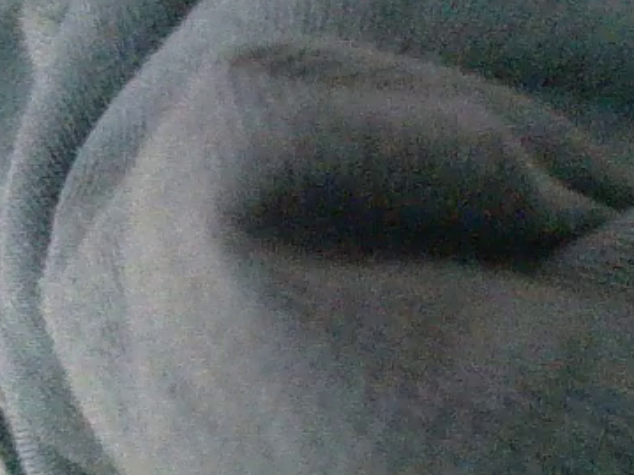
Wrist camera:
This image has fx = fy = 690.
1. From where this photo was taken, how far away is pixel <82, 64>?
Around 0.115 metres.
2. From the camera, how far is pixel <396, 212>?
Around 0.077 metres.
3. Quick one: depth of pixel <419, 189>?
Around 0.077 metres.
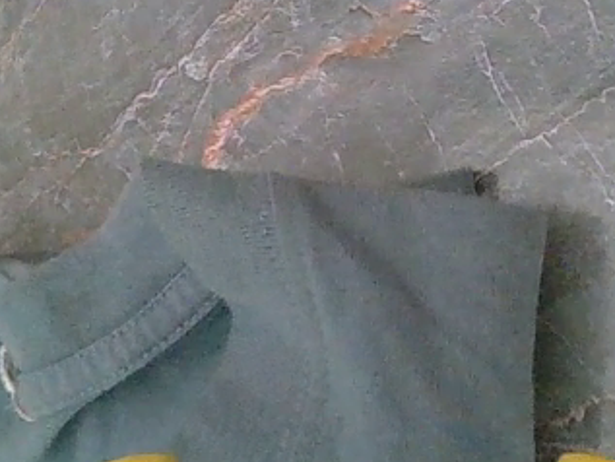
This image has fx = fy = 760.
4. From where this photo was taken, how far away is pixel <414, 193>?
Around 0.151 metres.
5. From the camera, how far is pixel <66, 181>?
Around 0.270 metres.
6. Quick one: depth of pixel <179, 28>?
Around 0.231 metres.
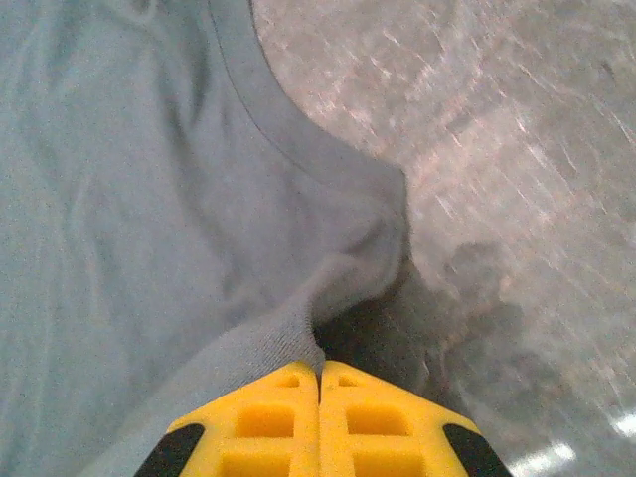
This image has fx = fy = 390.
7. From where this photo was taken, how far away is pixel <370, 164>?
Around 0.208 metres.
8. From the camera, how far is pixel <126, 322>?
Around 0.260 metres.
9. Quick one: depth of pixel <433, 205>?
Around 0.195 metres.
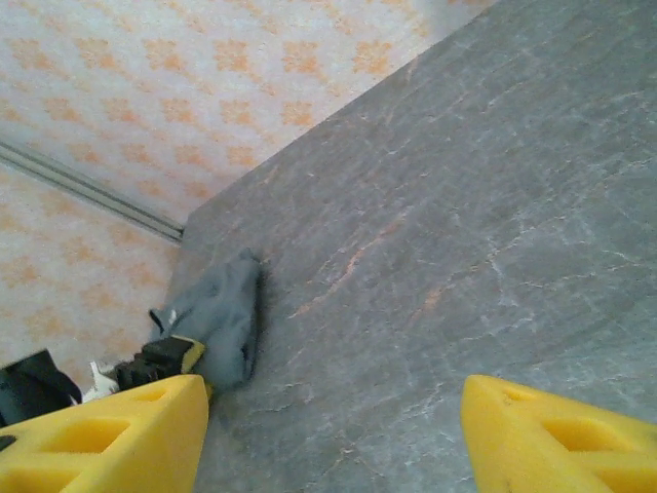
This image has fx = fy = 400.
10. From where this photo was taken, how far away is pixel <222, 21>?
Around 0.498 metres.
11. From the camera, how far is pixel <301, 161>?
Around 0.611 metres.
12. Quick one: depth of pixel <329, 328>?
Around 0.421 metres.
